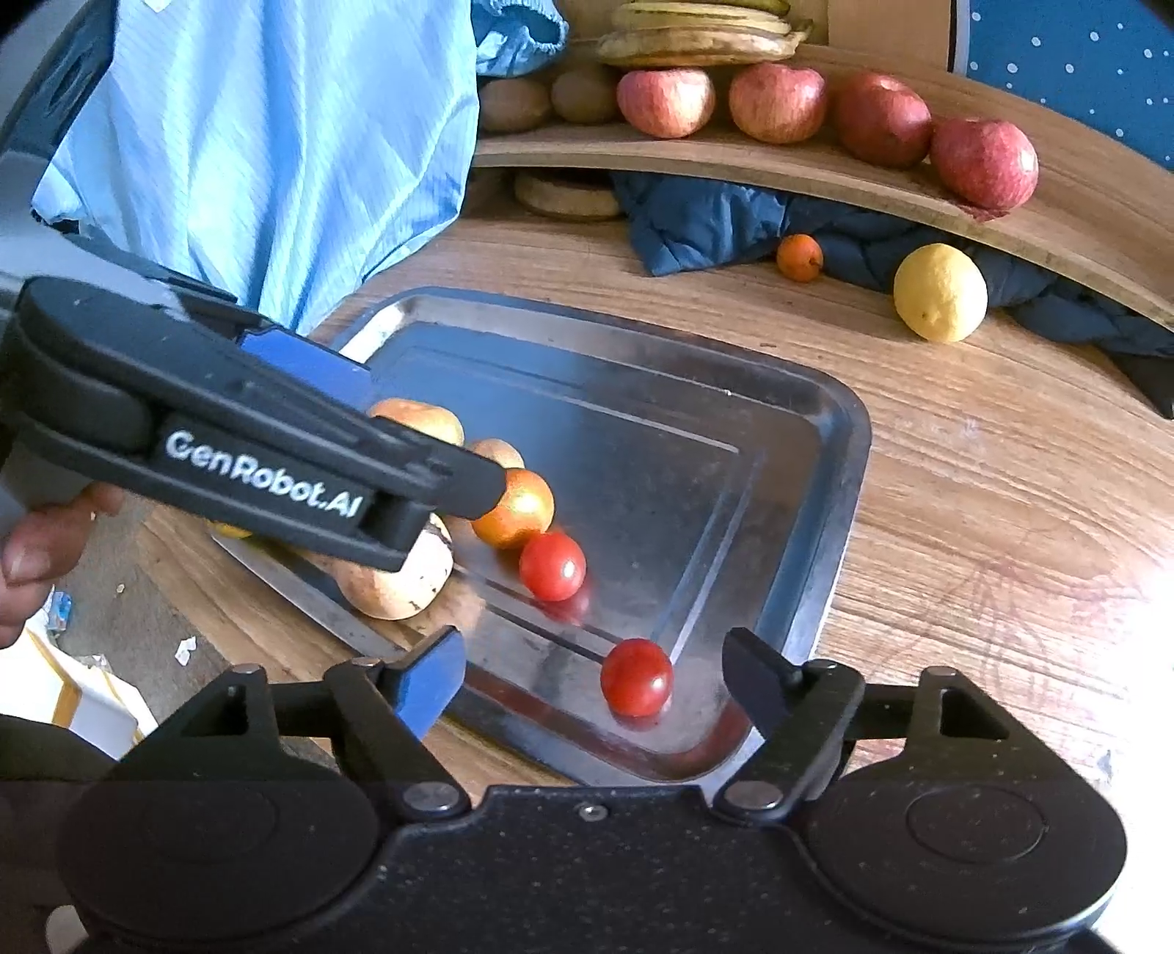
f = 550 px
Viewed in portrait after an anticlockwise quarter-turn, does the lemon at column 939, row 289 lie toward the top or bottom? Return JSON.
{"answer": "top"}
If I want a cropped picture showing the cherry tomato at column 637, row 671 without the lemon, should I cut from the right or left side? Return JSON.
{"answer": "right"}
